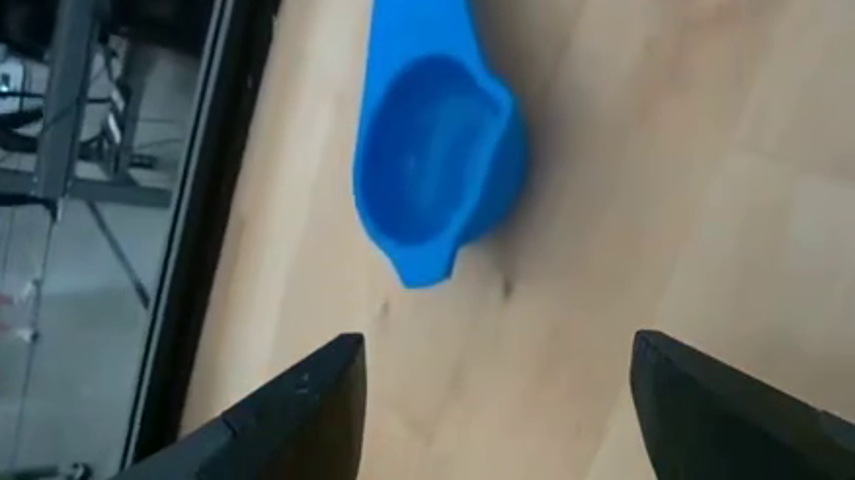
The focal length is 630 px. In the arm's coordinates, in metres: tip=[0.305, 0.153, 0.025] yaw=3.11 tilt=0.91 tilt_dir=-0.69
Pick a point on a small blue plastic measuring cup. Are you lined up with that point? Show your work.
Small blue plastic measuring cup: pixel (434, 151)
Spot straight below the gripper: (622, 359)
Error right in the image ≈ -0.041 m
Error up in the image ≈ 0.052 m
Image right, in the arm's axes = (cos(yaw), sin(yaw)) = (cos(3.11), sin(3.11)) = (-1.000, 0.032)
Image up, in the arm's axes = (-sin(yaw), cos(yaw)) = (-0.032, -1.000)
Move = error right × image right + error up × image up = -0.041 × (-1.000, 0.032) + 0.052 × (-0.032, -1.000) = (0.039, -0.053) m
Goal = tip + move = (0.305, 0.153) + (0.039, -0.053) = (0.344, 0.100) m
Length of the move = √(0.039² + (-0.053)²) = 0.066 m
Lined up (within 0.02 m)? 0.066 ≥ 0.02, so no
